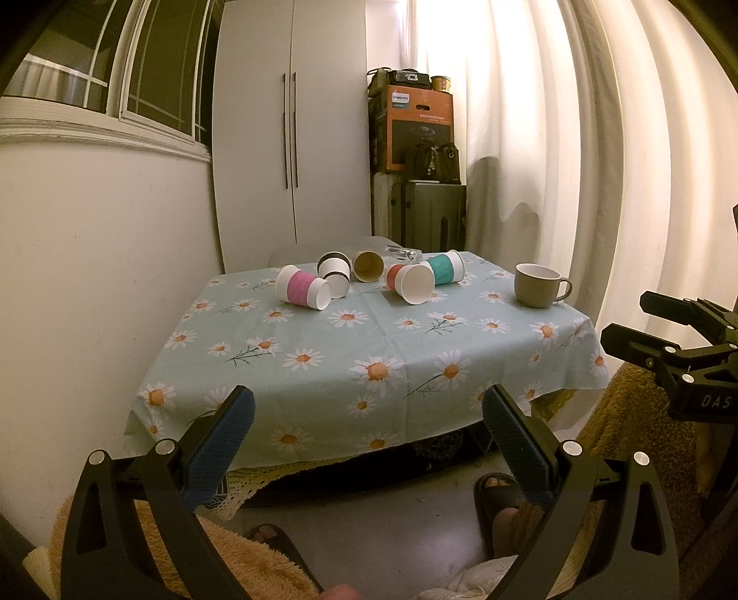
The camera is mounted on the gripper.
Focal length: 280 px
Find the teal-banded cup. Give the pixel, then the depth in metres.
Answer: (445, 268), 0.58 m
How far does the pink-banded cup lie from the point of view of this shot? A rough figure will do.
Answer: 0.49 m.
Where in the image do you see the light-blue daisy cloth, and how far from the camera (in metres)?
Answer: (369, 365), 0.36 m
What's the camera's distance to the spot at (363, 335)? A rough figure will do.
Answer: 0.43 m.
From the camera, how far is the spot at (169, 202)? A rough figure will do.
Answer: 0.93 m.
